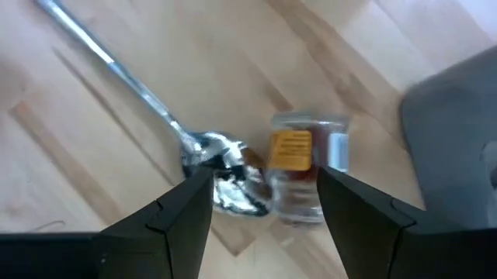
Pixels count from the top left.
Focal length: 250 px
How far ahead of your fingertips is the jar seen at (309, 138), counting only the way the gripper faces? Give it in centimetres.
1.4 centimetres.
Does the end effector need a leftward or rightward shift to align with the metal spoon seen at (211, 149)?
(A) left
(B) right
A
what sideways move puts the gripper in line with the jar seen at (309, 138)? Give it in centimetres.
1.8 centimetres right.
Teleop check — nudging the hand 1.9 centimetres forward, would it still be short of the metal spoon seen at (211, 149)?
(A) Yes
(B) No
A
